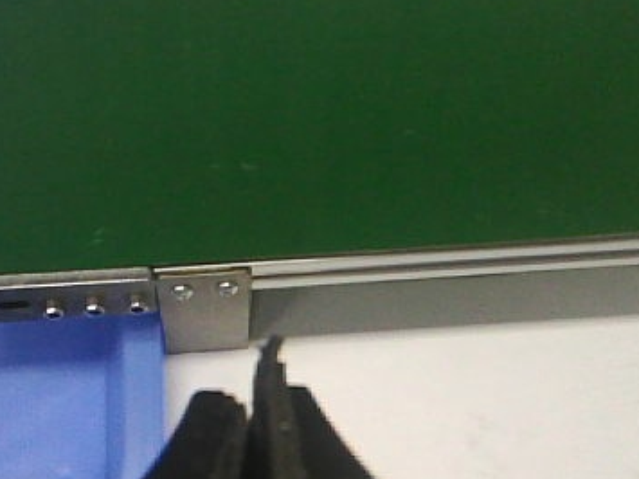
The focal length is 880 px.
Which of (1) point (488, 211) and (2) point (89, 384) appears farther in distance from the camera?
(2) point (89, 384)

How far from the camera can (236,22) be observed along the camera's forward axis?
35.3 centimetres

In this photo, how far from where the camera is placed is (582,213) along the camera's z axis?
32.2cm

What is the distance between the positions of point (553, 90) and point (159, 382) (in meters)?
0.186

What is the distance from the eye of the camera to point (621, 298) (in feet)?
1.213

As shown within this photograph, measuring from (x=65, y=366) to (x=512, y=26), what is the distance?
224 mm

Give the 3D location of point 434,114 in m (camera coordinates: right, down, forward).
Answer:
(0.043, -0.047, 0.338)

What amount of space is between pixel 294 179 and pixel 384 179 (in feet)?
0.107

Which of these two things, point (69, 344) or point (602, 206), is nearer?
point (602, 206)

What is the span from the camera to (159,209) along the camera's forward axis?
0.307 meters

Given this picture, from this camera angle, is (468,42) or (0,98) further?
(468,42)

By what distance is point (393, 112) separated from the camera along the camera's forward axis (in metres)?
0.337

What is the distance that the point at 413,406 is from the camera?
353 millimetres

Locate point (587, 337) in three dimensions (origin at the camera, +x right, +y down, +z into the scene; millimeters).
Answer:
(110, 40, 374)

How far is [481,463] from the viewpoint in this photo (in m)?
0.344

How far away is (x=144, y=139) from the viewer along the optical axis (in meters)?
0.322

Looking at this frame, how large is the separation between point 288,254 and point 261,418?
0.646 feet

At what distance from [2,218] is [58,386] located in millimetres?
77

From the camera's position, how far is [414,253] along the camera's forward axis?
0.310 meters

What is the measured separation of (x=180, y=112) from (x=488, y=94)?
0.118 metres

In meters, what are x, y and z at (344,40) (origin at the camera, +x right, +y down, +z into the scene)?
(0.010, -0.079, 0.352)
